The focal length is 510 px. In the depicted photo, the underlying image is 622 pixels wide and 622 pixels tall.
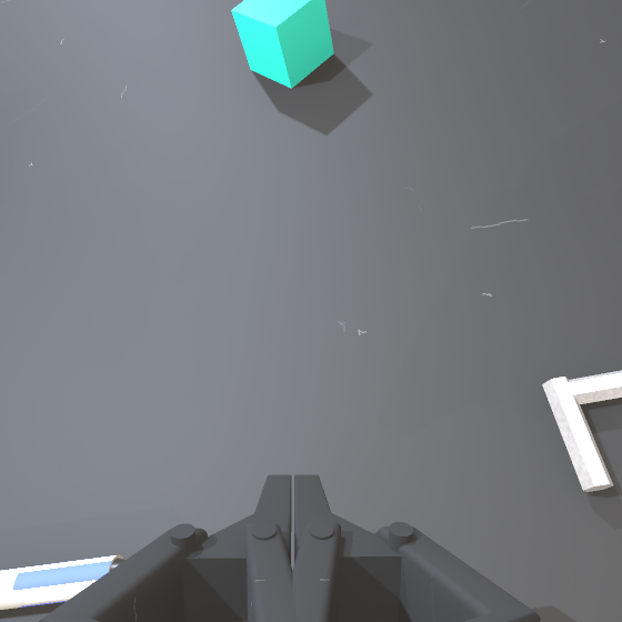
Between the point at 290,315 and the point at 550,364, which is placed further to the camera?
the point at 290,315

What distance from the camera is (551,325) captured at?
163 millimetres

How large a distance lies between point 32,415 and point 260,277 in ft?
0.316

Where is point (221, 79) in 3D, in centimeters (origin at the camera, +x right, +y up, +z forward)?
(-4.7, 12.1, 26.8)

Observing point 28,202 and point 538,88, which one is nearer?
point 538,88

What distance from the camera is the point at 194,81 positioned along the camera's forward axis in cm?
27.1

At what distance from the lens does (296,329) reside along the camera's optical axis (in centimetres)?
18.1

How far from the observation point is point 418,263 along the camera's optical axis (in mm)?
185

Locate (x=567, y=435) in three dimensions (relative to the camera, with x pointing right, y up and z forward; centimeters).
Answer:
(7.1, -3.4, 14.1)

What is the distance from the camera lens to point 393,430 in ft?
0.512

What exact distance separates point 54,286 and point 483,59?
0.707 feet

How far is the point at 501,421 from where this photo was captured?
151 millimetres

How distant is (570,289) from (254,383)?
109 millimetres

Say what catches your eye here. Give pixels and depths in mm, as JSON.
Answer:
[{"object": "block", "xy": [284, 37], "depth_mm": 232}]

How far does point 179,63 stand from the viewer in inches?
11.15

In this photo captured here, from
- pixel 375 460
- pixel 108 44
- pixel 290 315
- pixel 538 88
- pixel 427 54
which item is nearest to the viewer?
pixel 375 460

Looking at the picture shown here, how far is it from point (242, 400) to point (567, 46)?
210 millimetres

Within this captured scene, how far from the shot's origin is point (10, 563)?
158 mm
